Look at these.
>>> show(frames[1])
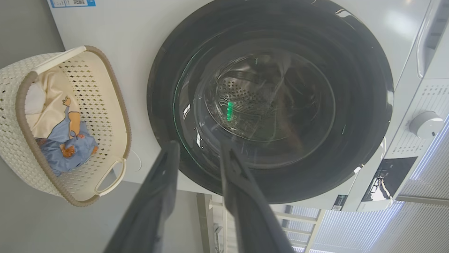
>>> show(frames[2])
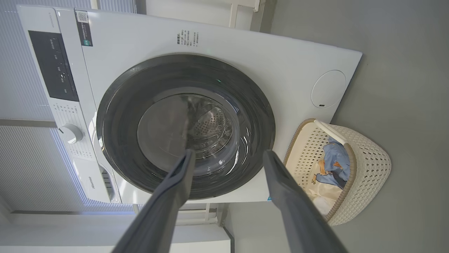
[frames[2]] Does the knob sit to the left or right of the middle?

left

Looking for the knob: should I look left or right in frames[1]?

right

